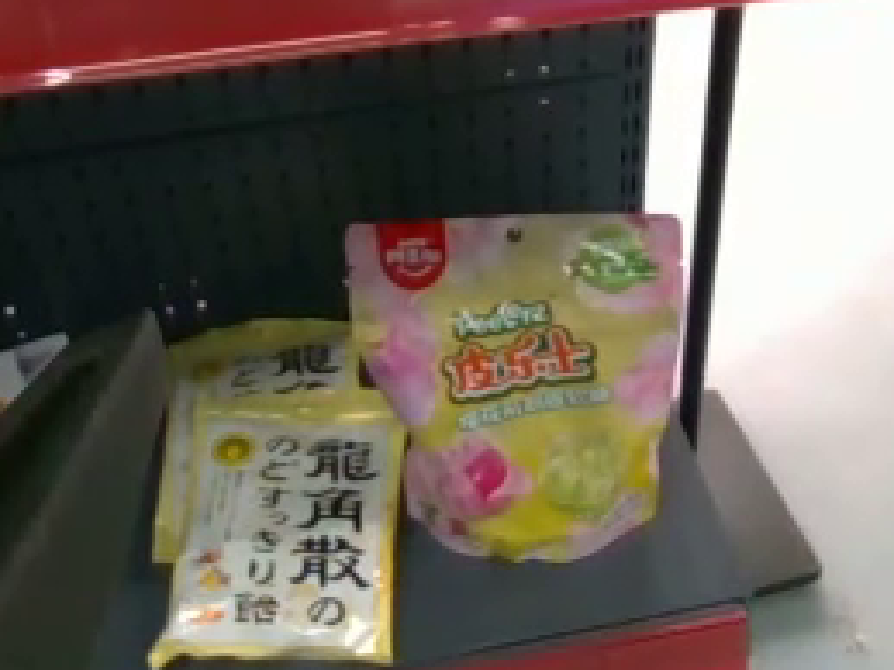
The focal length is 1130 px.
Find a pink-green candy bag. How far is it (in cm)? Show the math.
Pixel: (519, 391)
Opposite edges: (377, 388), (674, 388)
Span in the image = 674 - 377 = 297 px
True span ≈ 16.0 cm
Depth = focal length * true span / span in the image = 1130 * 16.0 / 297 = 60.9 cm
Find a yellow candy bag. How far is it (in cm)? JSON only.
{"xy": [284, 516], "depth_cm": 66.4}
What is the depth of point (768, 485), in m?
1.32
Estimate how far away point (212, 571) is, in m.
0.64
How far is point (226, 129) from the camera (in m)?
0.70
